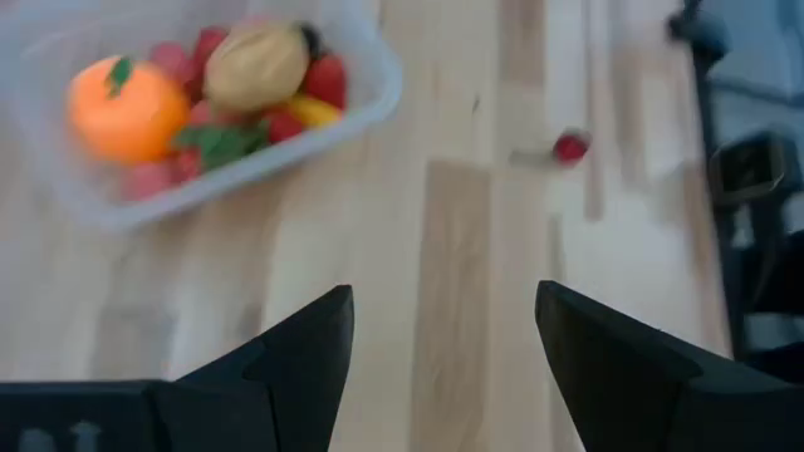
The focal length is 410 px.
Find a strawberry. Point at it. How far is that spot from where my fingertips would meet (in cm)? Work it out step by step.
Where the fingertips would meet: at (443, 301), depth: about 11.0 cm
Strawberry: at (324, 79), depth: about 24.4 cm
Forward = object depth - fingertip depth = 24.4 - 11.0 = 13.4 cm
Right of the fingertips: about -5.9 cm
Down from the fingertips: about -11.0 cm
Distance = sqrt(forward^2 + right^2 + down^2) = sqrt(13.4^2 + (-5.9)^2 + (-11.0)^2) = 18.3 cm
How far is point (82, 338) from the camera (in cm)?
20.6
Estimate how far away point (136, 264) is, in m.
0.220
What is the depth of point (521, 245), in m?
0.275
